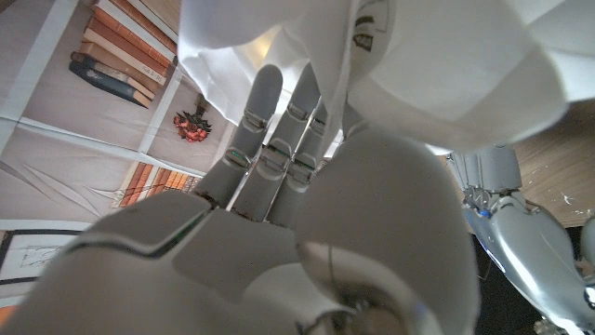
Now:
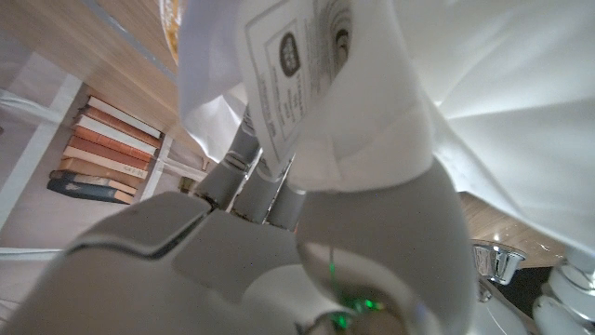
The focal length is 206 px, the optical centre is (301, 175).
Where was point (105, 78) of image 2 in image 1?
out of view
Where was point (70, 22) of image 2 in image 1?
out of view
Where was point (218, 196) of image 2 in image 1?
on the gripper
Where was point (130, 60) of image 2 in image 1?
out of view
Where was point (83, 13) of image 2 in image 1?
out of view
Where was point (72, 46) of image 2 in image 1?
out of view
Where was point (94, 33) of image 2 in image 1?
out of view
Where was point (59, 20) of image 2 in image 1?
out of view
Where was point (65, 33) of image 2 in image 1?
out of view
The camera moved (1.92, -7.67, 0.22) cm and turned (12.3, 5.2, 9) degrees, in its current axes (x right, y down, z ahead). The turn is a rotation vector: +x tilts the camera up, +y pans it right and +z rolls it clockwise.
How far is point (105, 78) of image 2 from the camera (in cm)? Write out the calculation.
In image 1: out of view, so can't triangulate
Depth ≈ 20.7 cm
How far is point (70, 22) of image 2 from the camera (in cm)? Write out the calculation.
In image 1: out of view, so can't triangulate
Depth ≈ 14.6 cm
